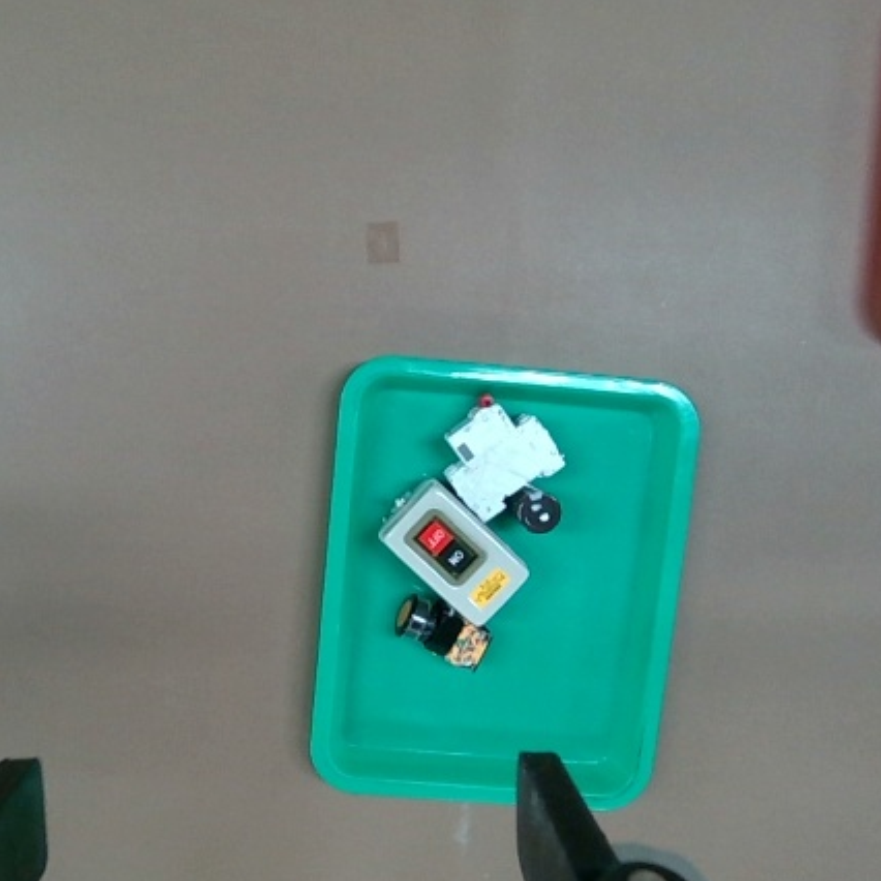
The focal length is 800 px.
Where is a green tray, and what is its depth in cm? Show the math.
Position in the image: (569, 677)
Edges: (484, 801), (523, 369)
Apparent span = √((523 − 484)² + (801 − 369)²) = 434 px
True span ≈ 32.9 cm
Distance from the camera = focal length × true span / apparent span = 800 × 32.9 / 434 = 60.6 cm
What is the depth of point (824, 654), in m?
0.631
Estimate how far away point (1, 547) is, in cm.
61.4
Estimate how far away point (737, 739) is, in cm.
63.8
